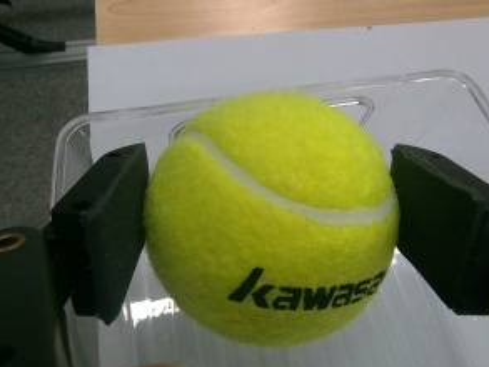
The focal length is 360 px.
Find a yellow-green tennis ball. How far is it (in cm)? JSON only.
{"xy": [271, 207], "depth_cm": 6.5}
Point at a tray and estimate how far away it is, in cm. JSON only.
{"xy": [413, 352], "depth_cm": 16.8}
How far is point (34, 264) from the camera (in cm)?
6.6
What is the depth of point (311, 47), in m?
0.255
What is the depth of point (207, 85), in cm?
23.2
